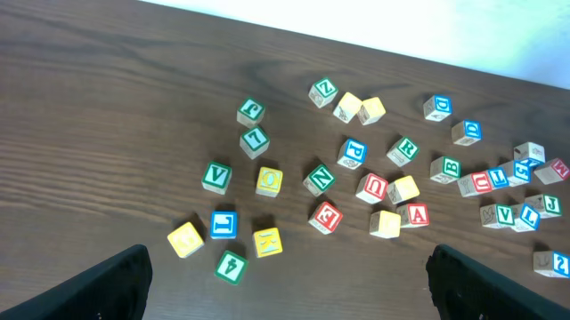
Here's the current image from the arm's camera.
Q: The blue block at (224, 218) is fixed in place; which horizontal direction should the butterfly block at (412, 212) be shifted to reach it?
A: left
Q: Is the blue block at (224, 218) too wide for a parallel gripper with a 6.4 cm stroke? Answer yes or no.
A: No
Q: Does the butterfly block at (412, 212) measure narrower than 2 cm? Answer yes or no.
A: No
